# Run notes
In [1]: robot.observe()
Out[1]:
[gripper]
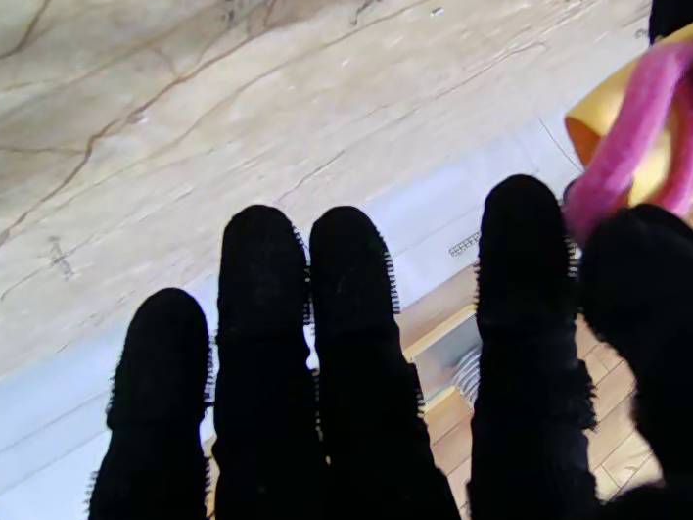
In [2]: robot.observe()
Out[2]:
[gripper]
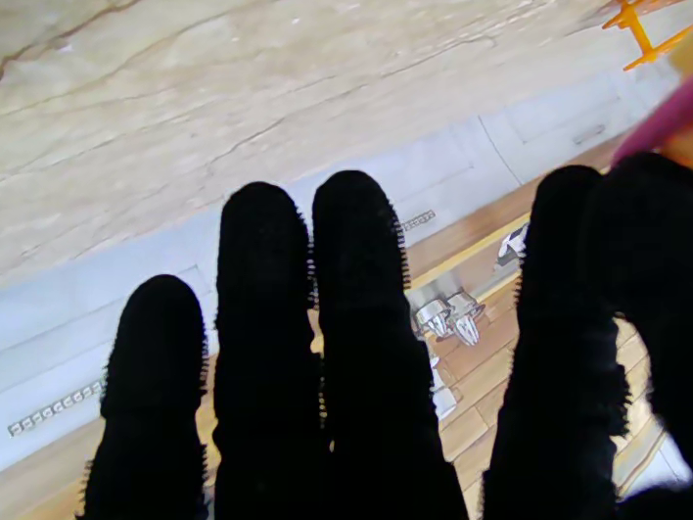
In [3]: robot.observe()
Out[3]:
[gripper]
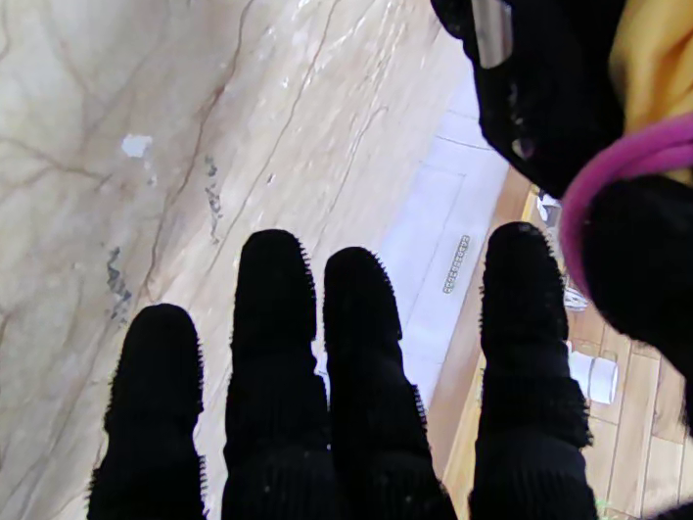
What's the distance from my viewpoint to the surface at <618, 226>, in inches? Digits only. 3
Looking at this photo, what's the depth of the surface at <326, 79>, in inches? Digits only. 11
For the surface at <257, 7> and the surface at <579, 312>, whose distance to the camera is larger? surface at <579, 312>
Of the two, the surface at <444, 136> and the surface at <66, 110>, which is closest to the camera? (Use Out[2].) surface at <66, 110>
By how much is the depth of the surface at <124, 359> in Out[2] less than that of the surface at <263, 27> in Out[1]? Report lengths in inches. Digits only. 2
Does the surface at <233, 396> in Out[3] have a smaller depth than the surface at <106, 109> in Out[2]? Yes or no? yes
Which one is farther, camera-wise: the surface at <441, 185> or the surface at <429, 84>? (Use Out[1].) surface at <441, 185>
